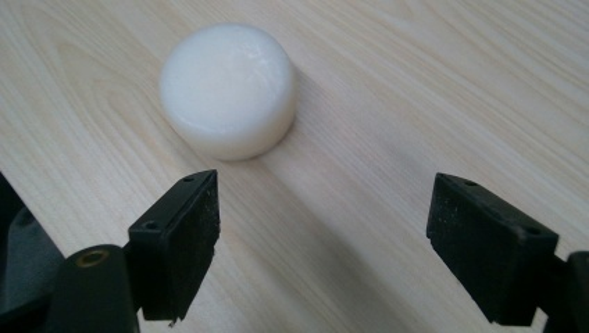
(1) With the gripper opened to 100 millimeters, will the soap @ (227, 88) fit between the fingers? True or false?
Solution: true
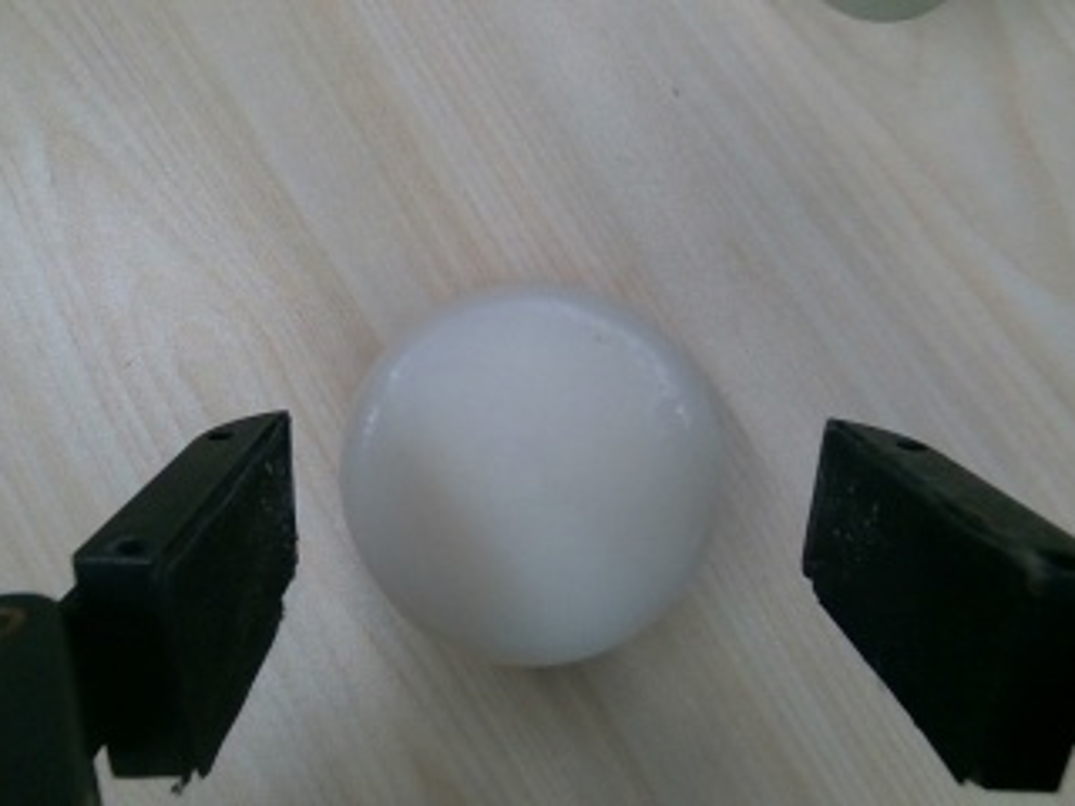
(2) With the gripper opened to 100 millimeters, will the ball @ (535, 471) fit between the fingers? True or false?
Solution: true
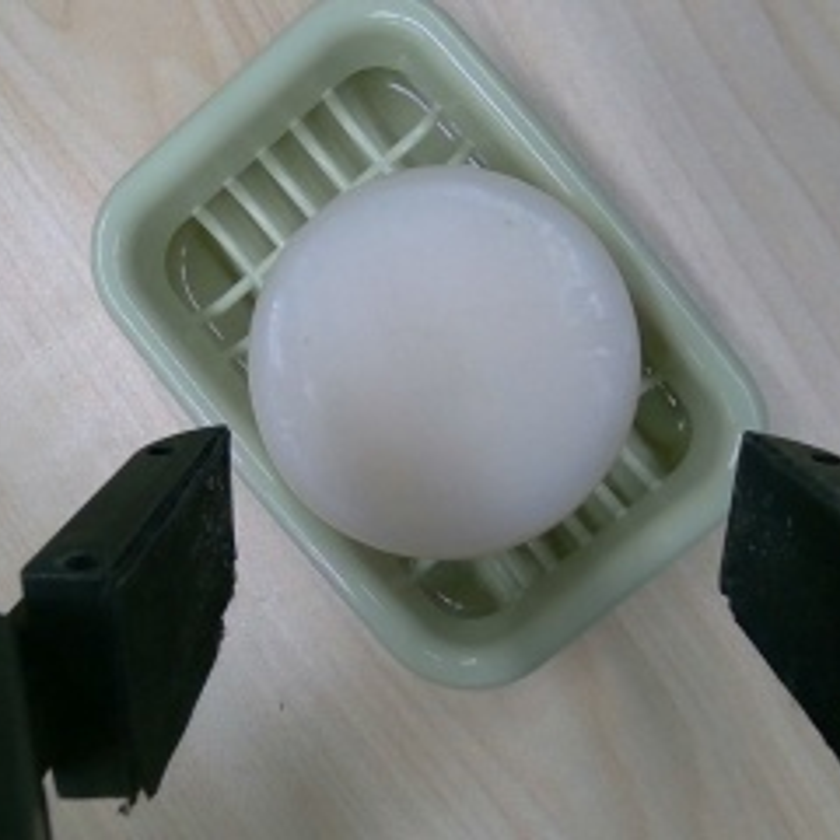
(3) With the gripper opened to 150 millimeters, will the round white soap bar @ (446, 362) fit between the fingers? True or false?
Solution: true
